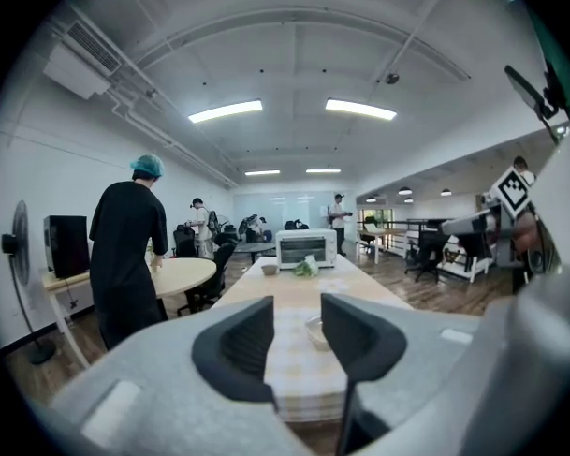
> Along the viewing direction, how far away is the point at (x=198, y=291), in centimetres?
about 136.1 centimetres
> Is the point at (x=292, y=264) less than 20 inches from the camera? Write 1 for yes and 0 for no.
0
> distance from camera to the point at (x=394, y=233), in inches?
about 109.0 inches
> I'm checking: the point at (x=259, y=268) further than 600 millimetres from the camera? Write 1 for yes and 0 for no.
1
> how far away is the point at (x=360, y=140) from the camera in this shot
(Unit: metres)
about 3.887 metres
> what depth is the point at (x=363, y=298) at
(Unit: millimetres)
about 531 millimetres
